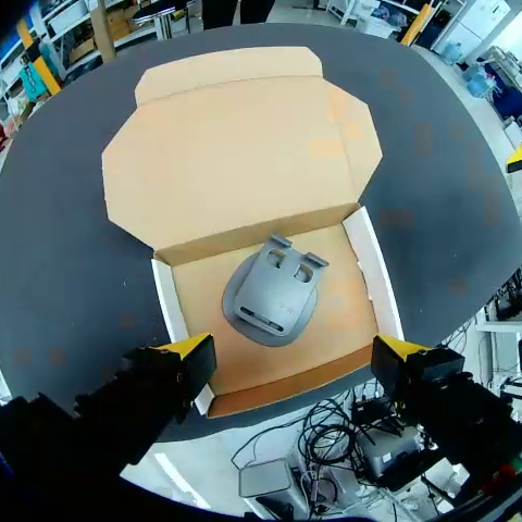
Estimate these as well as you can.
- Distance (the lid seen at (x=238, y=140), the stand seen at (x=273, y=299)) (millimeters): 139
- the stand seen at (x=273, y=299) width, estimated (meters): 0.082
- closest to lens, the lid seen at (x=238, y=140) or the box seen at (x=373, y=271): lid
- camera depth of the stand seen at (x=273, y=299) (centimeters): 19.5
